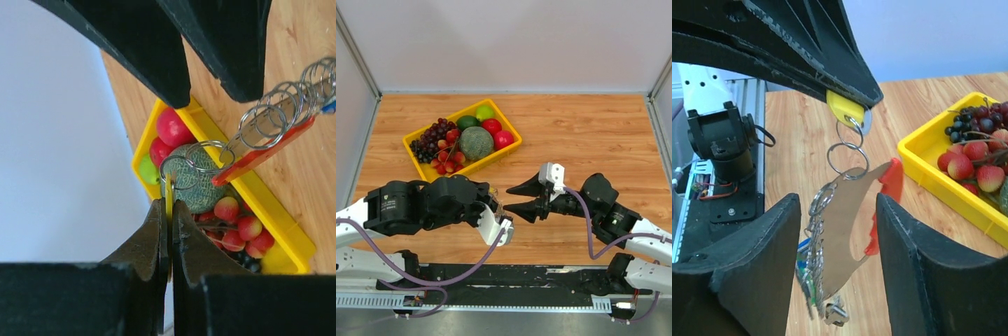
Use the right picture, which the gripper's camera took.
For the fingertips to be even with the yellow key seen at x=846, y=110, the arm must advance 3.2 cm.
